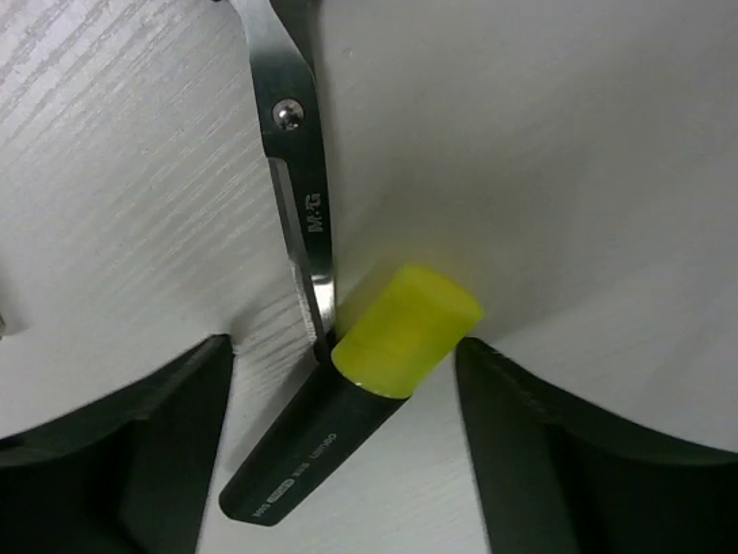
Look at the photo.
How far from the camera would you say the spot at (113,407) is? 0.091 m
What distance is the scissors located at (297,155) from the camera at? 0.122 m
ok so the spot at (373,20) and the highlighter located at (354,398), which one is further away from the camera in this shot The highlighter located at (354,398)
